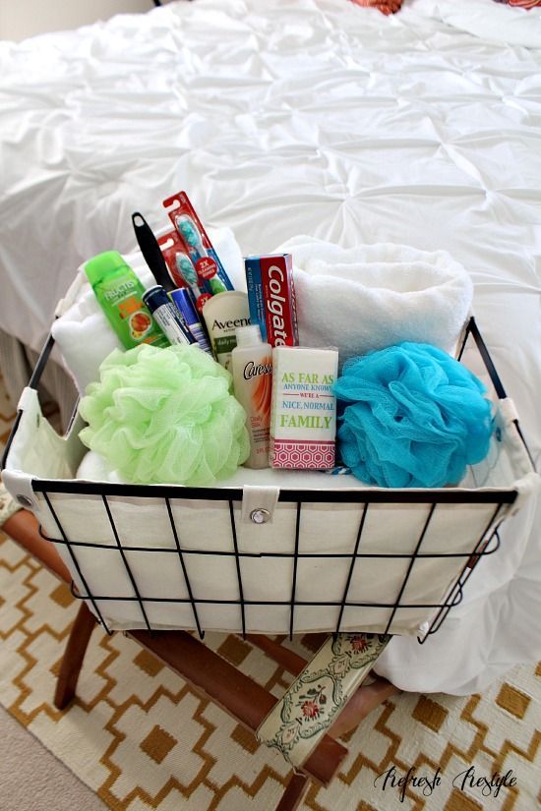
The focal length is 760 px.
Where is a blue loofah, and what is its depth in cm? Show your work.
Position in the image: (410, 418)
Edges: (335, 394), (489, 439)
Apparent span = √((489 - 335)² + (439 - 394)²) = 160 px
Physical span ≈ 13.9 cm
Distance from the camera = focal length · physical span / apparent span = 760 · 13.9 / 160 = 66.0 cm
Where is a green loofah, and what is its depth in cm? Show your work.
Position in the image: (165, 417)
Edges: (87, 389), (248, 446)
Apparent span = √((248 - 87)² + (446 - 389)²) = 171 px
Physical span ≈ 15.0 cm
Distance from the camera = focal length · physical span / apparent span = 760 · 15.0 / 171 = 66.7 cm
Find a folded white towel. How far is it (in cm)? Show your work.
Position in the image: (376, 296)
Edges: (295, 288), (470, 304)
Apparent span = √((470 - 295)² + (304 - 288)²) = 176 px
Physical span ≈ 17.0 cm
Distance from the camera = focal length · physical span / apparent span = 760 · 17.0 / 176 = 73.4 cm
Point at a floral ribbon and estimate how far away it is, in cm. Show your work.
Position in the image: (320, 694)
Edges: (275, 748), (369, 634)
Apparent span = √((369 - 275)² + (748 - 634)²) = 148 px
Physical span ≈ 14.4 cm
Distance from the camera = focal length · physical span / apparent span = 760 · 14.4 / 148 = 73.9 cm
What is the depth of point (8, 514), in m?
0.85
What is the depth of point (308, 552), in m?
0.65
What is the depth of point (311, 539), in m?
0.63
